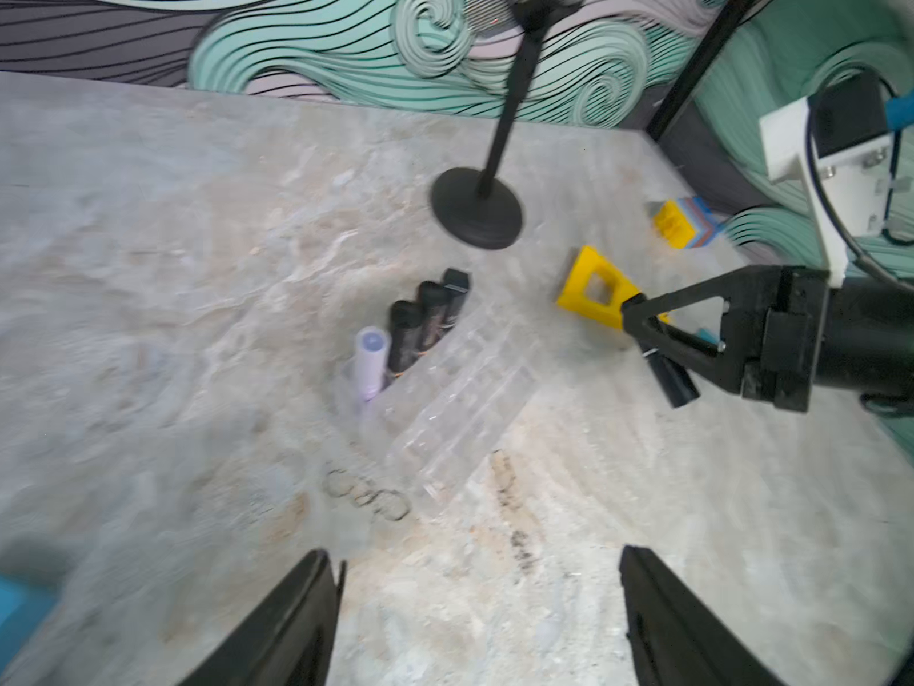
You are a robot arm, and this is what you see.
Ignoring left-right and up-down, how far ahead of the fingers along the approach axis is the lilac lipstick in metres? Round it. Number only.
0.11

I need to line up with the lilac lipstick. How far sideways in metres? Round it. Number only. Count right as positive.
-0.06

